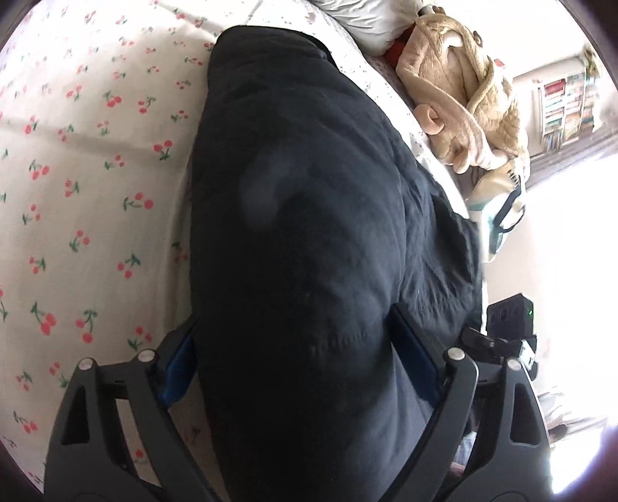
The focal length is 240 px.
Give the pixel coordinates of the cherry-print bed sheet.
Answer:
(96, 173)

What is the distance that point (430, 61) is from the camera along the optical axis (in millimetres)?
467

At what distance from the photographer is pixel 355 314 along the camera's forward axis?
0.085 metres

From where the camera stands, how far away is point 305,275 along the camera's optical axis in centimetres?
8.3

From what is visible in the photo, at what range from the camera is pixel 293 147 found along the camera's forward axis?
101 millimetres

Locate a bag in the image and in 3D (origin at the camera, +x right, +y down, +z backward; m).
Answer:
(502, 216), at (0.664, -0.097, -0.584)

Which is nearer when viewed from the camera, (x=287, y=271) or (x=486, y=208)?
(x=287, y=271)

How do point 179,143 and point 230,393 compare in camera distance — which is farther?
point 179,143

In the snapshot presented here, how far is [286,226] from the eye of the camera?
0.090m

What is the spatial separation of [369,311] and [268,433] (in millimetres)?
63

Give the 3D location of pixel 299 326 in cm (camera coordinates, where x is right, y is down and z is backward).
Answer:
(-0.1, 2.7, -7.7)

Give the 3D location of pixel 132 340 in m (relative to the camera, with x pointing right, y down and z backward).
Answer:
(-0.089, 0.049, -0.094)

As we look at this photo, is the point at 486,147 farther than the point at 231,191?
Yes

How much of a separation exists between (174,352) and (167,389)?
15 millimetres

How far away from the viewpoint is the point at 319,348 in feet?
0.247

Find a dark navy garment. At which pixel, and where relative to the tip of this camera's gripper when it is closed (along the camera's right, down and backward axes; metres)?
(309, 193), offset (0.003, -0.056, 0.035)

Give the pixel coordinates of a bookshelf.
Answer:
(564, 109)

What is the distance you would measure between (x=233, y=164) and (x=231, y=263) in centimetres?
4.6

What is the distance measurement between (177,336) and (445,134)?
0.673 meters

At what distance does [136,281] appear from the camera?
0.339 feet

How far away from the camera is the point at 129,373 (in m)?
0.054

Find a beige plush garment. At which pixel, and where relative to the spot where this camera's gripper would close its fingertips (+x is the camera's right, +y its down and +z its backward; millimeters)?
(464, 96), offset (515, -510, -388)
